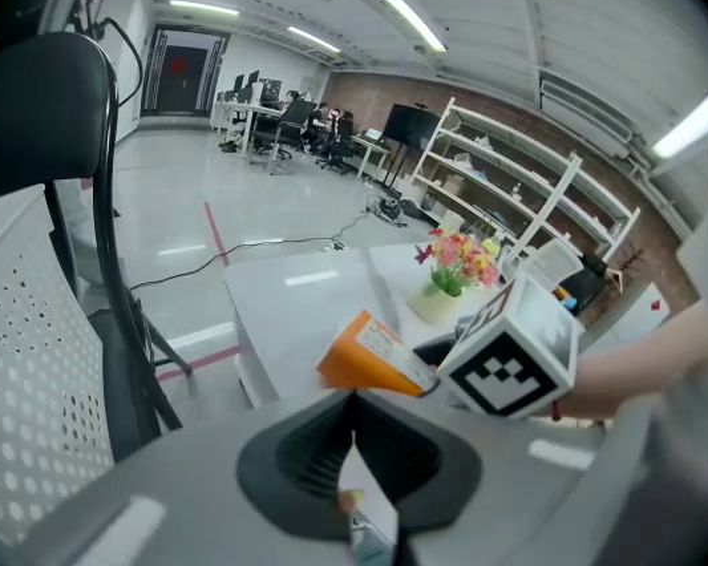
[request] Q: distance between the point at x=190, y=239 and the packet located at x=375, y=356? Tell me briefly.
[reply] Roughly 1204mm.
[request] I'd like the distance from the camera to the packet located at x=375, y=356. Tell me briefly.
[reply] It's roughly 203mm from the lens.
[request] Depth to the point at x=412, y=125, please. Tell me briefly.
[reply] 3062mm from the camera.
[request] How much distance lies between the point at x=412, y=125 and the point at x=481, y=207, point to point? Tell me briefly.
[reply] I get 1936mm.
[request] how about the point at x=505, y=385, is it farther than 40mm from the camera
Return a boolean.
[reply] true
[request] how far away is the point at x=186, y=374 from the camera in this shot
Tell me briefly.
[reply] About 483mm from the camera.
